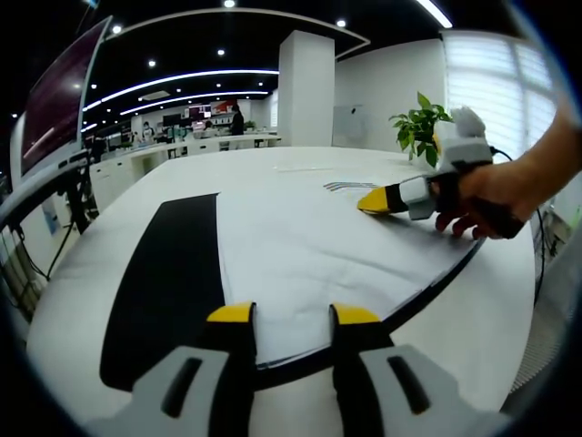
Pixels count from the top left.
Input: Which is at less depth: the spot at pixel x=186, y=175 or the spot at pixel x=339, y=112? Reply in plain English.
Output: It looks like the spot at pixel x=186, y=175 is nearer.
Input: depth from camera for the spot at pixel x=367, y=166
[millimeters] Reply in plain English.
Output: Its depth is about 617 millimeters.
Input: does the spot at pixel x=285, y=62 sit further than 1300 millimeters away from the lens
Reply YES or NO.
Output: YES
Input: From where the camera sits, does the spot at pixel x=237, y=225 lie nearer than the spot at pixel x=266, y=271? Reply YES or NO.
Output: NO
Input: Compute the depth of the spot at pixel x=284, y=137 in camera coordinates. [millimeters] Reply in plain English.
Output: Looks like 2847 millimeters.
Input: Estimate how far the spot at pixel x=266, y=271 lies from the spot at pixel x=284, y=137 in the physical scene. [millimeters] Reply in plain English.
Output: Looks like 3002 millimeters.
